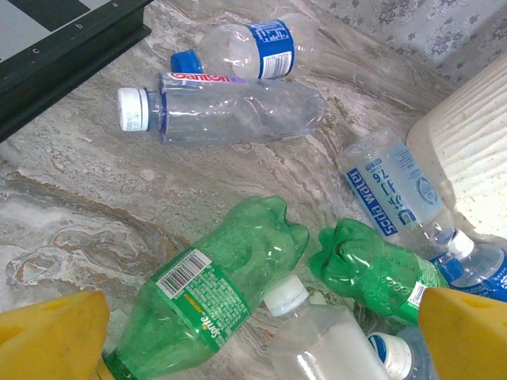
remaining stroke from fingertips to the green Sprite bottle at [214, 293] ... 6 centimeters.
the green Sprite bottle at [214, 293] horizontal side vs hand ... Left.
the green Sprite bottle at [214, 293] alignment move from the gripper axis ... Left: 3 centimeters, down: 6 centimeters.
